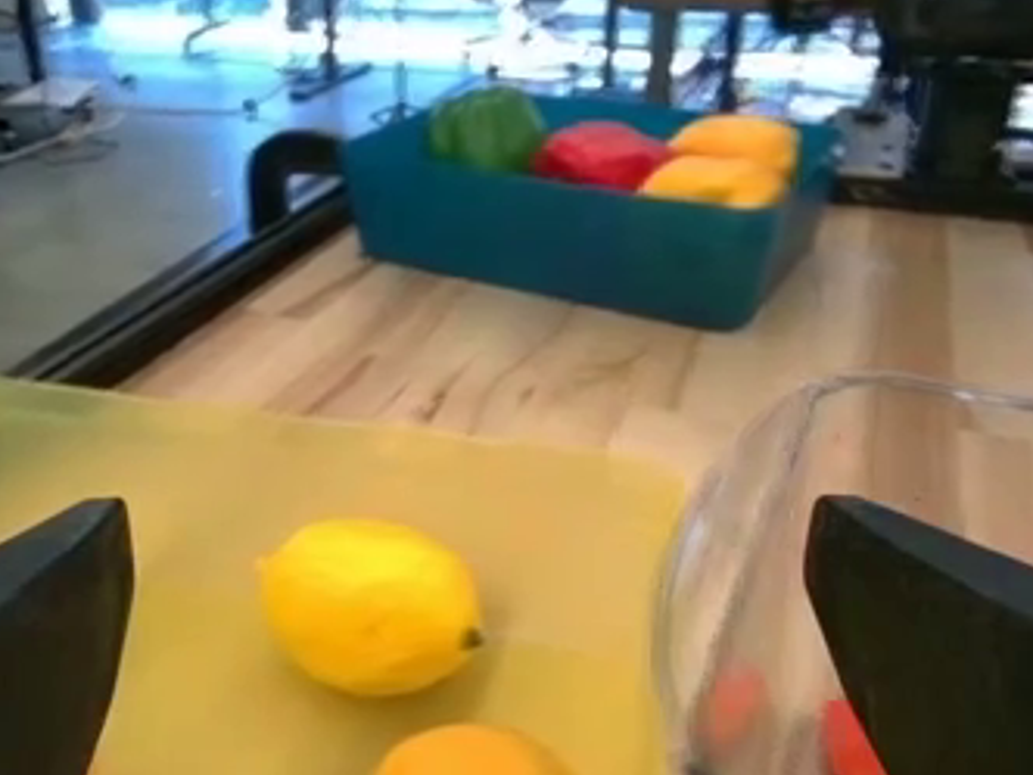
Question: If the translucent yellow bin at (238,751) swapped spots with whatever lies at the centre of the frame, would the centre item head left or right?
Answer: left

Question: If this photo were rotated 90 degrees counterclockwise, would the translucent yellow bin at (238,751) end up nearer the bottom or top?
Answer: bottom

